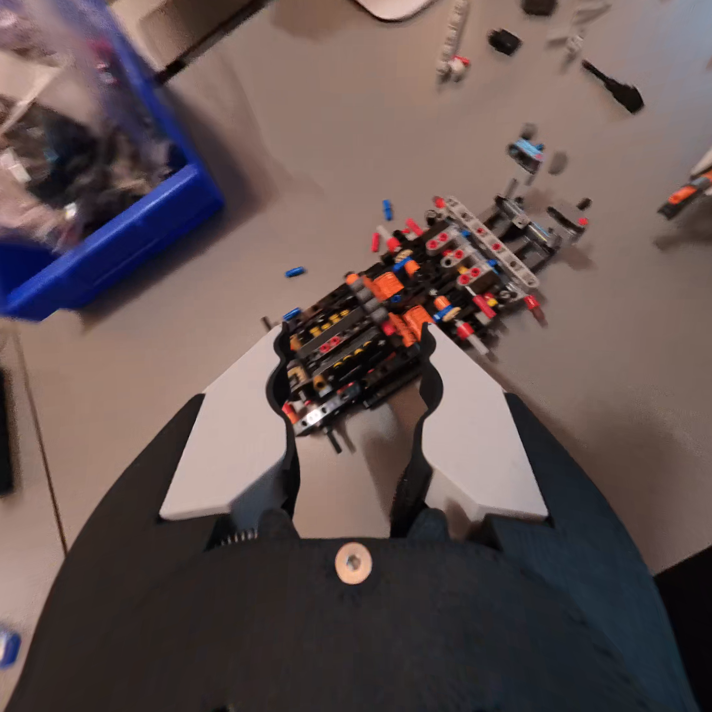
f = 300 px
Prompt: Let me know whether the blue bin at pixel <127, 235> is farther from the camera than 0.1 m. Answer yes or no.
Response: yes

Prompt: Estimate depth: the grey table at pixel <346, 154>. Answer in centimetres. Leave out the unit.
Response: 26.3

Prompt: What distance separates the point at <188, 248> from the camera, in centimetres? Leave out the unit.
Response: 28.0

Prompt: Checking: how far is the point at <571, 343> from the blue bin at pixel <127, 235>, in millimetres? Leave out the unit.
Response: 338

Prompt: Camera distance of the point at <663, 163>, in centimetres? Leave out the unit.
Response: 20.8

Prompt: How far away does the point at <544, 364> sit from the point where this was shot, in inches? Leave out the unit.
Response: 7.8

